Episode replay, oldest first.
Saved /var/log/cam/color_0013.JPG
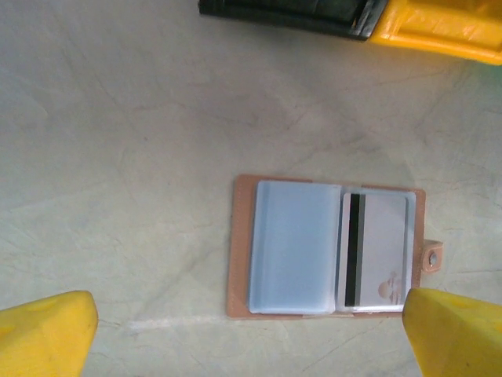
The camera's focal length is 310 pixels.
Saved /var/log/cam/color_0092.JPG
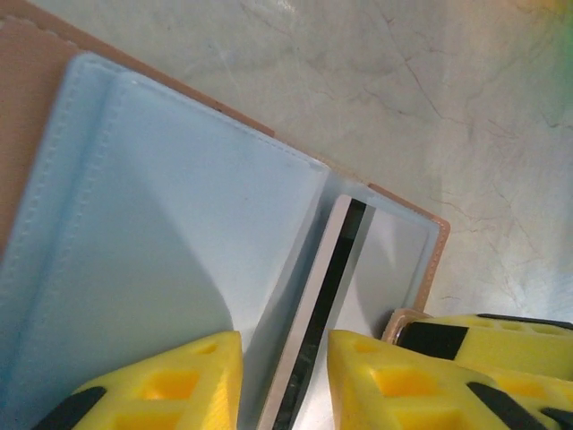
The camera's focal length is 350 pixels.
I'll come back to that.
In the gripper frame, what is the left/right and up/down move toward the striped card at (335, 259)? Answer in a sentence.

The end effector points straight at the striped card at (335, 259) after shifting 0.016 m right and 0.015 m up.

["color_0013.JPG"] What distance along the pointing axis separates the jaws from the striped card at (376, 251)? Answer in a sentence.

The approach depth from the fingertips to the striped card at (376, 251) is about 0.124 m.

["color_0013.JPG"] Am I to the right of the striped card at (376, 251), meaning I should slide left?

no

